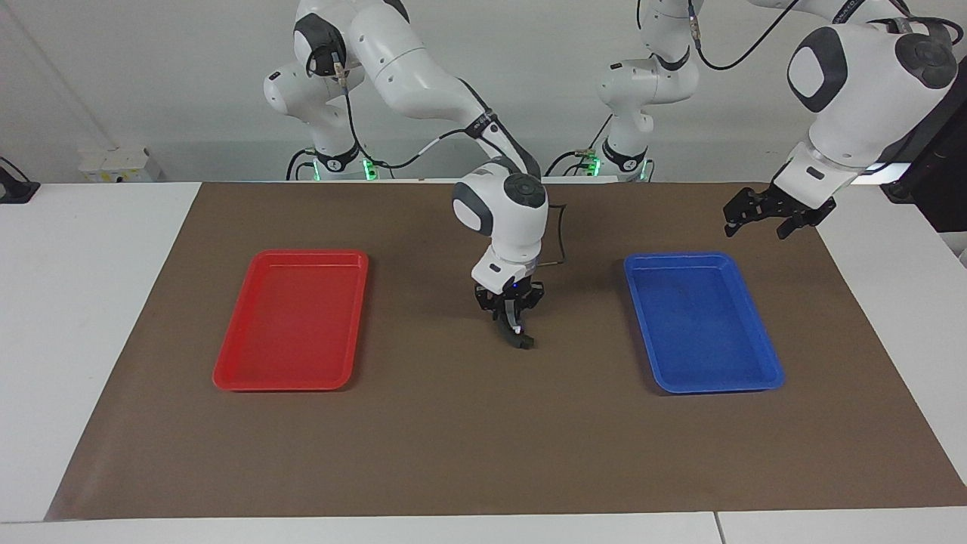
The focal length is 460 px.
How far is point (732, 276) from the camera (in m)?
1.062
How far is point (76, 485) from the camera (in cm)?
79.3
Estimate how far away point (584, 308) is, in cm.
102.3
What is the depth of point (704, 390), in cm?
90.7
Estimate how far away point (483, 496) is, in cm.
79.7
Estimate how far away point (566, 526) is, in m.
0.774
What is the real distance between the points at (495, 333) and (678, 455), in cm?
41.3
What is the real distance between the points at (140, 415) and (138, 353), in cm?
13.7
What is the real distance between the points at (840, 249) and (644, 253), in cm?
50.8
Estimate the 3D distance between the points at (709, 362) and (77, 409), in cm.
122.7
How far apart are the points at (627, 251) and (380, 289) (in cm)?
58.6
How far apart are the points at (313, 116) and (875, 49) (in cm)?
106.9
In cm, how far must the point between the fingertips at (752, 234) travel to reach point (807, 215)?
8.1
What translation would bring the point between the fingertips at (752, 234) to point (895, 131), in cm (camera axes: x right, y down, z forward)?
1.6, -9.9, -25.7
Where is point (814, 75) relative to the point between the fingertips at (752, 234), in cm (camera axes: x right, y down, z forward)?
-4.5, -18.3, -21.0
